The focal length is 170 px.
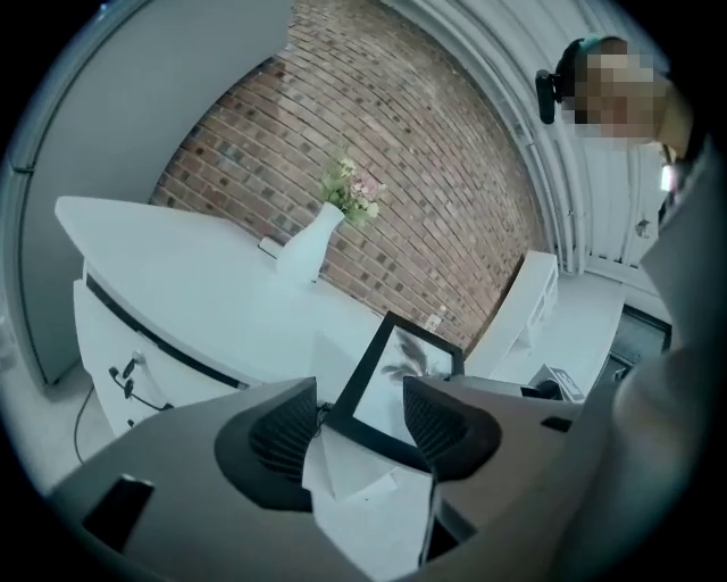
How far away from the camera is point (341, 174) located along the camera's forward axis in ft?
1.115

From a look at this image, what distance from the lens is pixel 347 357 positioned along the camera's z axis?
0.797 feet

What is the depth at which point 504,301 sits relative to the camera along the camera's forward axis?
1.195m

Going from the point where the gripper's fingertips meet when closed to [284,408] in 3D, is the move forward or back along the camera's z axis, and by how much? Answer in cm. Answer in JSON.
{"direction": "back", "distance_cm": 4.9}

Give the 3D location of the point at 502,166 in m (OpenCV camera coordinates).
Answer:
(1.036, -0.903, 0.900)

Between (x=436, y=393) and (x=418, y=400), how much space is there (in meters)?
0.014

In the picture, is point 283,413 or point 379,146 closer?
point 283,413

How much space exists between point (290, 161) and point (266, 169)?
9.8 cm

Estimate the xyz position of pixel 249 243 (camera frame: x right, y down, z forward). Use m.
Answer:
(-0.345, -0.133, 0.455)

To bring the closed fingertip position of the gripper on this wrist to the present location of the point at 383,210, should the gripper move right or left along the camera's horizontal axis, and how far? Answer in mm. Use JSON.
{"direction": "right", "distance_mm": 83}

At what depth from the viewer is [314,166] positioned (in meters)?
0.589

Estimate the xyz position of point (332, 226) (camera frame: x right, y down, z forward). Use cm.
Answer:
(-7.3, -14.3, 38.6)

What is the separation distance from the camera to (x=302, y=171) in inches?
22.89

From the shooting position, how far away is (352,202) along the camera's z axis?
13.85 inches

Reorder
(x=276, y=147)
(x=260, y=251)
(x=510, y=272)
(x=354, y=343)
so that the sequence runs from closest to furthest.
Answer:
(x=354, y=343)
(x=260, y=251)
(x=276, y=147)
(x=510, y=272)

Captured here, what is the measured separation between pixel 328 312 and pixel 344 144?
0.690 meters

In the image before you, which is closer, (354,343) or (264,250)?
(354,343)

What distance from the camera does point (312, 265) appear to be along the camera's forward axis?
385 mm

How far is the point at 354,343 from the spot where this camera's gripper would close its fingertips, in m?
0.208

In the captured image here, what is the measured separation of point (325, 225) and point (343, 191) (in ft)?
0.289

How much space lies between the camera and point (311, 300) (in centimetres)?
37.9

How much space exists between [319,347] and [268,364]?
0.090m

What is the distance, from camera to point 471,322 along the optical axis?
1.214m

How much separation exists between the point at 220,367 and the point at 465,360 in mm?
1585

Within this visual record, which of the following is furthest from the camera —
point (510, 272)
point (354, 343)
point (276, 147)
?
point (510, 272)

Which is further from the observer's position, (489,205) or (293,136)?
(489,205)

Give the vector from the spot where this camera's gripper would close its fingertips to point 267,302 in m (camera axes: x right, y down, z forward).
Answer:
(-0.153, -0.030, 0.129)
